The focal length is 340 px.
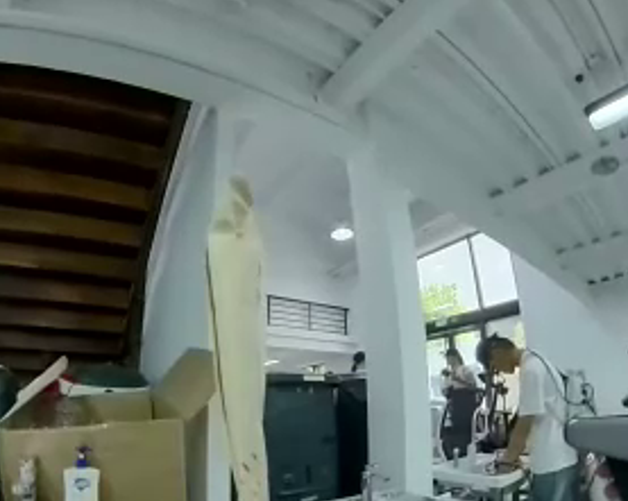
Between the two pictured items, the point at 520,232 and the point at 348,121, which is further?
the point at 520,232

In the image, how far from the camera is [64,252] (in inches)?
77.47

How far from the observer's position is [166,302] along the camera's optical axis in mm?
1977

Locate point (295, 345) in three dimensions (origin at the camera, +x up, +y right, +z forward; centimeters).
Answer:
(-186.0, -32.8, 660.3)

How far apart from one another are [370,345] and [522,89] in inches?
72.26

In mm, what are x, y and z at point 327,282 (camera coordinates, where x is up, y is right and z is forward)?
(-687, 309, 7689)

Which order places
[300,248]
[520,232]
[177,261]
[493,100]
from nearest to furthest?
[177,261] → [493,100] → [520,232] → [300,248]

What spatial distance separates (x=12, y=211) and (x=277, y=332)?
17.563 feet

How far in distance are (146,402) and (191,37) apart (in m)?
1.70

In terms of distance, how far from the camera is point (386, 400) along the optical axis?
1.53 m

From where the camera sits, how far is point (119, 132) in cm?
179.0

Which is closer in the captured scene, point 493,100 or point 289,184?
point 493,100

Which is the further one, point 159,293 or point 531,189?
point 531,189

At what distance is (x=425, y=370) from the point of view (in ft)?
5.28

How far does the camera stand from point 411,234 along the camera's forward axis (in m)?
1.95

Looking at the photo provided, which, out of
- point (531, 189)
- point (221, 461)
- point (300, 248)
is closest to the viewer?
point (221, 461)

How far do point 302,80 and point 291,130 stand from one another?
0.28 meters

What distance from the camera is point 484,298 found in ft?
21.35

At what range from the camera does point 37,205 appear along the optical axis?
69.45 inches

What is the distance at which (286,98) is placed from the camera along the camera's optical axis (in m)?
1.76

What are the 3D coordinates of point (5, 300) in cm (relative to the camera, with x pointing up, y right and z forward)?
(-22.5, -222.6, 188.5)

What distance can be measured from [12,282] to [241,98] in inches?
76.58

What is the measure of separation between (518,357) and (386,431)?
2.797ft
